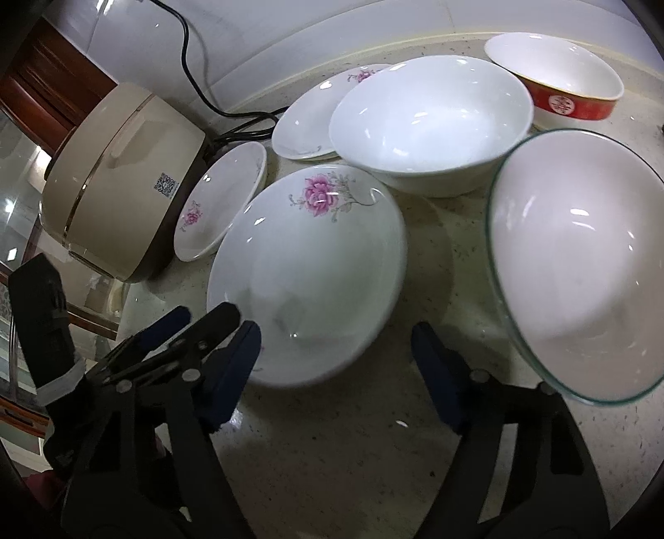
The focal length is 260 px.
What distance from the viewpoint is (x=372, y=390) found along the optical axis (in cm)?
11.8

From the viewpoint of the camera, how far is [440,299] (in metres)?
0.119

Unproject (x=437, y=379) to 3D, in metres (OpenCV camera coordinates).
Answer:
(0.036, 0.038, 0.076)

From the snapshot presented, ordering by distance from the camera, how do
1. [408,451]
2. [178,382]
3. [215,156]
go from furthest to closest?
1. [215,156]
2. [408,451]
3. [178,382]

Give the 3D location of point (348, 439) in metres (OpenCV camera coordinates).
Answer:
(0.008, 0.090, 0.111)

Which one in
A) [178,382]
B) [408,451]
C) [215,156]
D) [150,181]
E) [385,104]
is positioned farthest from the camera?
[215,156]

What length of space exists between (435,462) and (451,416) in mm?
54

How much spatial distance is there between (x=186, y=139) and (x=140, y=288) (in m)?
0.233

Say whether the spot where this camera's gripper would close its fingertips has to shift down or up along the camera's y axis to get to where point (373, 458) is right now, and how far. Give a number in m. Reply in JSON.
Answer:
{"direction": "down", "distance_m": 0.059}

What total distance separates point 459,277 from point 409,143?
0.102 m

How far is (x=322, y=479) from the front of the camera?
0.105 meters

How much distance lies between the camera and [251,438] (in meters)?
0.134

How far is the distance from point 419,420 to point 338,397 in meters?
0.045

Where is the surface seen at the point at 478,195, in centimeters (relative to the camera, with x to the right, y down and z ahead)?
(8.5, -4.2, 12.8)

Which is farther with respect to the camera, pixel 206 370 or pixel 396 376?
pixel 396 376

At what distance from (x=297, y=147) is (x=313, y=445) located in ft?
0.751

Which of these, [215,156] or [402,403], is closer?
[402,403]

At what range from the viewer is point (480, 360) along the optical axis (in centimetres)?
9.8

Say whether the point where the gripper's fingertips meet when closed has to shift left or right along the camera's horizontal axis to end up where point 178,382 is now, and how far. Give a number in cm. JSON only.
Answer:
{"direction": "left", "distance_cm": 5.1}

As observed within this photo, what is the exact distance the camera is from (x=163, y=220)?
0.270 meters

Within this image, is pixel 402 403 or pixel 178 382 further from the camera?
pixel 402 403

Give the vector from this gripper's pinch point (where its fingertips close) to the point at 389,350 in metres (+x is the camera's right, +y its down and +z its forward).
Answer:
(0.027, 0.006, -0.007)

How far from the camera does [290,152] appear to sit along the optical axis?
207 millimetres

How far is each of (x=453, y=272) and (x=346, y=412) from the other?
9.2 cm

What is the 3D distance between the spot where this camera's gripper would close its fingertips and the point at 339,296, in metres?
0.023

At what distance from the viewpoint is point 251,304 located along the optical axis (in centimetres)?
16.2

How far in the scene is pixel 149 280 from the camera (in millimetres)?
305
